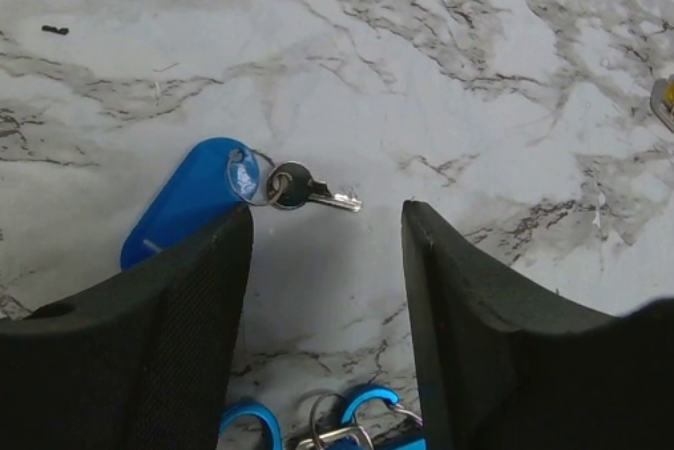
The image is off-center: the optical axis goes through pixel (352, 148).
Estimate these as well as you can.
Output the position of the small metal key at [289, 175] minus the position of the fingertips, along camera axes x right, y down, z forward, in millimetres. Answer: (-12, -10, 11)
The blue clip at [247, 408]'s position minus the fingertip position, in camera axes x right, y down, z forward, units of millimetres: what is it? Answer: (-21, 53, -7)
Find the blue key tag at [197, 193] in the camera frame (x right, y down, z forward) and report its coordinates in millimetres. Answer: (-43, 12, 143)
